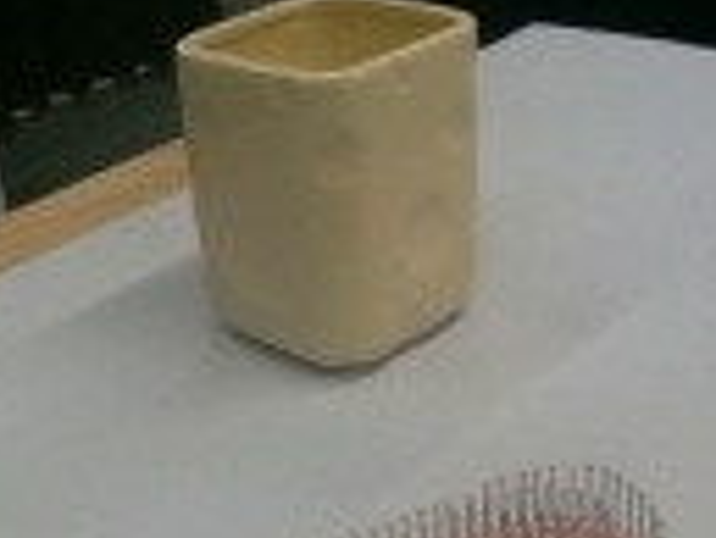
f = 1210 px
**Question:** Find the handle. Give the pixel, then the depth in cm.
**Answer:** handle not found

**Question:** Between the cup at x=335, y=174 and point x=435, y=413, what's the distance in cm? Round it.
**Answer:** 9

